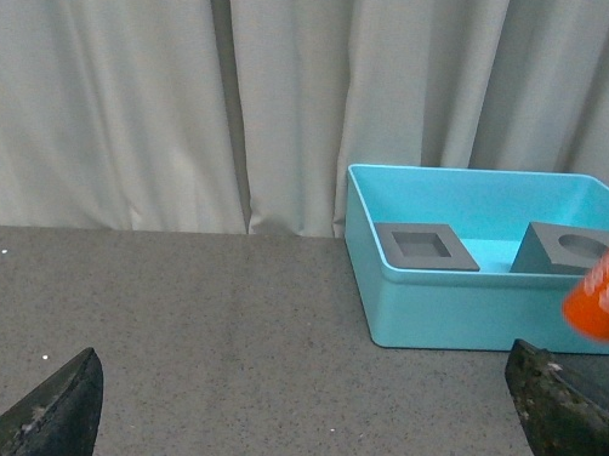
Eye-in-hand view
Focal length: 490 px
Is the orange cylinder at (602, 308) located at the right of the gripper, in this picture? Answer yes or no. Yes.
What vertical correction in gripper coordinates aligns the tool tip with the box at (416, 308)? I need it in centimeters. Down: 19.0 cm.
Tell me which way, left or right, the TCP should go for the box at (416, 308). Right.
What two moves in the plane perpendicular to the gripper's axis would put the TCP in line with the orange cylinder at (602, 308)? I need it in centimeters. Right: 21.7 cm, down: 11.0 cm.
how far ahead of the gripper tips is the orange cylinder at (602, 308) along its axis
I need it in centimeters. 17.9 cm.
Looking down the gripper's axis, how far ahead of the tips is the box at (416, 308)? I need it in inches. 11.6 in.
